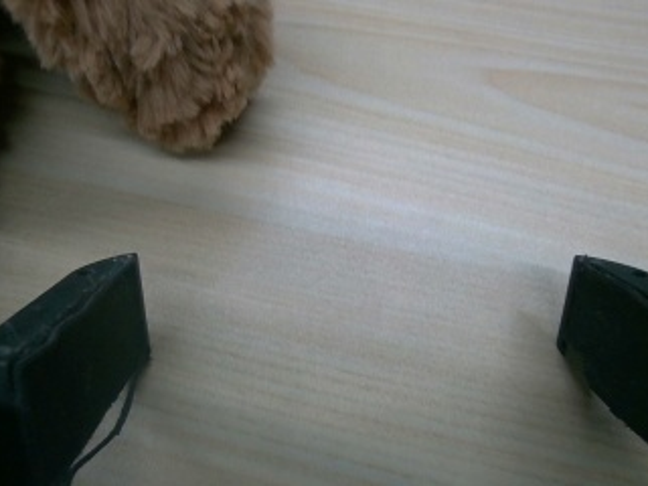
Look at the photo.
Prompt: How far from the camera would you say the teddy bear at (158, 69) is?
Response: 10.1 centimetres

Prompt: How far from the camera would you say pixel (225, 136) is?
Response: 12.5 centimetres

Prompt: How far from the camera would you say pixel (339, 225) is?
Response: 11.3 centimetres

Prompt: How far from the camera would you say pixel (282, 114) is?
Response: 12.9 centimetres

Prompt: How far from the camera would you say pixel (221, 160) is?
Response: 12.2 centimetres

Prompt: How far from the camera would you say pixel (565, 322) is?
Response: 8.5 centimetres

